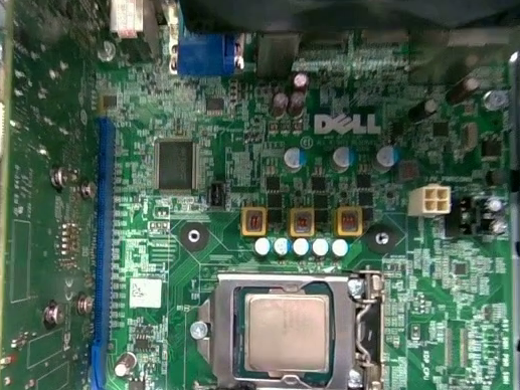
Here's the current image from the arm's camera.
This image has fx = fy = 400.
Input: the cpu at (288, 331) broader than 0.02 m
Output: Yes.
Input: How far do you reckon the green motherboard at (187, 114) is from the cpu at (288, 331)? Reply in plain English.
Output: Going straight from the green motherboard at (187, 114) to the cpu at (288, 331) covers 10 cm.
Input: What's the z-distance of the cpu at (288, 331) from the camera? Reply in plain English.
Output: The range from the camera to the cpu at (288, 331) is 15 cm.
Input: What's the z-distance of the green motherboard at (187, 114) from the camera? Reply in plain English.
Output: Measured from the camera, the green motherboard at (187, 114) is 17 cm away.
